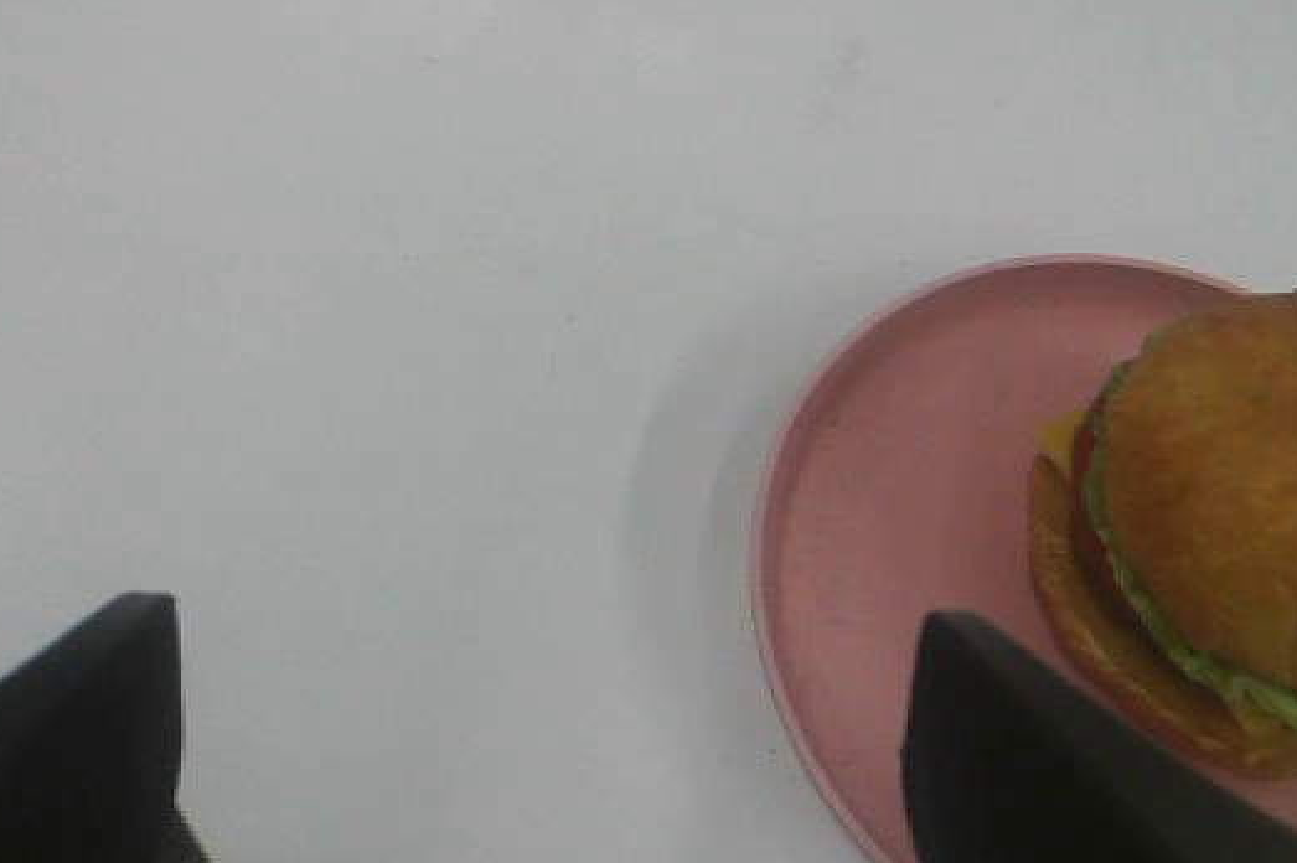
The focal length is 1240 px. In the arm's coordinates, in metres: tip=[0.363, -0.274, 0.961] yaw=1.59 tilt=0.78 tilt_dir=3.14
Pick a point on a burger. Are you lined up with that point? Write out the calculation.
Burger: pixel (1218, 526)
Where the gripper would land, going straight down: (518, 829)
Offset right in the image ≈ 0.151 m
Offset up in the image ≈ 0.058 m
Image right, in the arm's axes = (cos(yaw), sin(yaw)) = (cos(1.59), sin(1.59)) = (-0.019, 1.000)
Image up, in the arm's axes = (-sin(yaw), cos(yaw)) = (-1.000, -0.019)
Move = offset right · image right + offset up · image up = 0.151 · (-0.019, 1.000) + 0.058 · (-1.000, -0.019) = (-0.061, 0.150) m
Target = tip + move = (0.363, -0.274) + (-0.061, 0.150) = (0.302, -0.124) m
Distance to move = √((-0.061)² + 0.150²) = 0.162 m
Lined up (within 0.02 m)? 0.162 ≥ 0.02, so no
